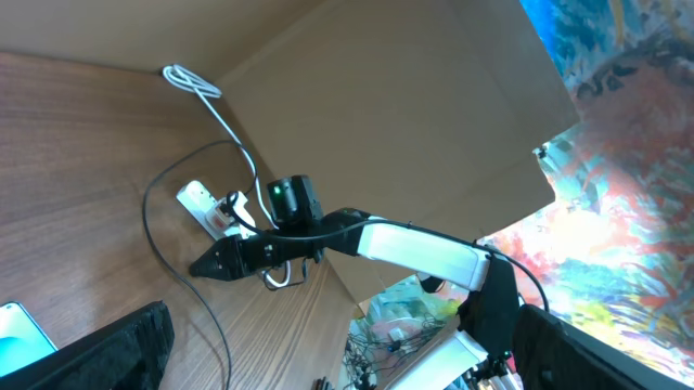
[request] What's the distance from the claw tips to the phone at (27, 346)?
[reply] Approx. 39.6 centimeters
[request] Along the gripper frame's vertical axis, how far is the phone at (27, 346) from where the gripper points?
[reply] Down: 20.0 centimeters
